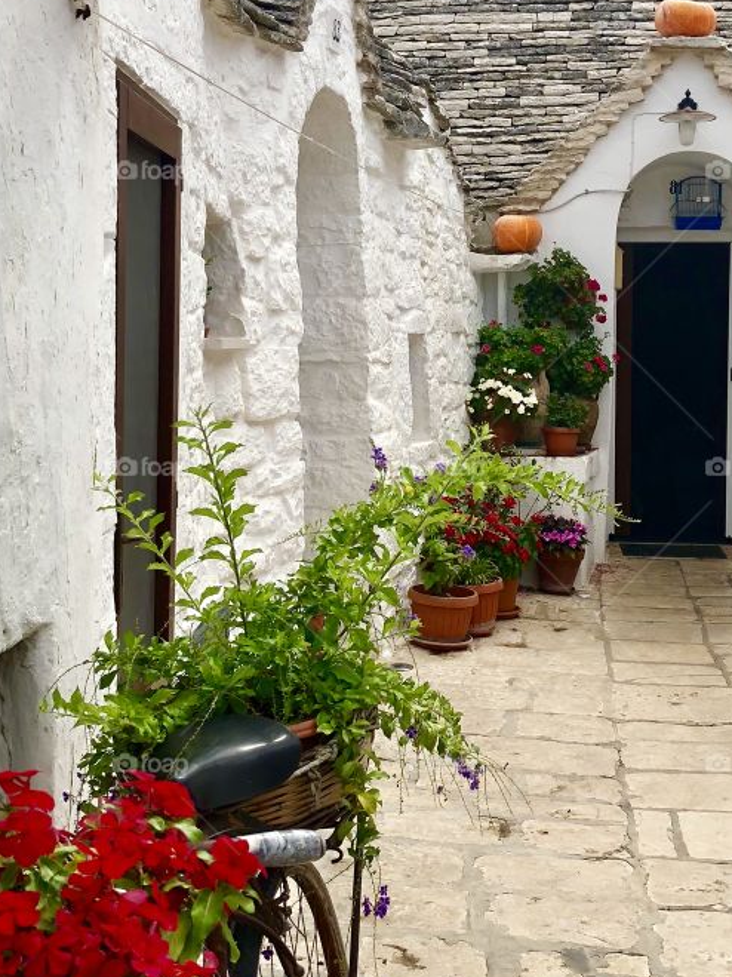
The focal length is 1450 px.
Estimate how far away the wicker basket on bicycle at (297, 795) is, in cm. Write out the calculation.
Edge pixels: (220, 832), (327, 738)
Physical span ≈ 22.6 cm
Span in the image = √((327 − 220)² + (832 − 738)²) = 142 px
Depth = focal length × physical span / span in the image = 1450 × 22.6 / 142 = 230.8 cm
